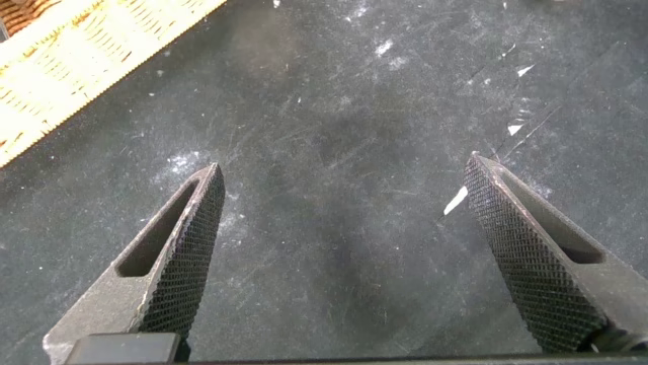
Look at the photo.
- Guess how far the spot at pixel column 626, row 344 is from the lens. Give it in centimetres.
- 6.3 cm
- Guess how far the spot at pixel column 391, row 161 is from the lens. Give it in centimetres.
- 22.9 cm
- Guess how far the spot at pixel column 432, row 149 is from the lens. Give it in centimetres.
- 23.1 cm
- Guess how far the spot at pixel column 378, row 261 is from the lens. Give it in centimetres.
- 21.9 cm
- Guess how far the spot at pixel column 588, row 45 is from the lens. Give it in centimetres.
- 24.6 cm
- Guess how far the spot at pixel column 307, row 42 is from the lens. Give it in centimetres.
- 24.3 cm
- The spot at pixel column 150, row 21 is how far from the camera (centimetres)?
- 21.8 cm
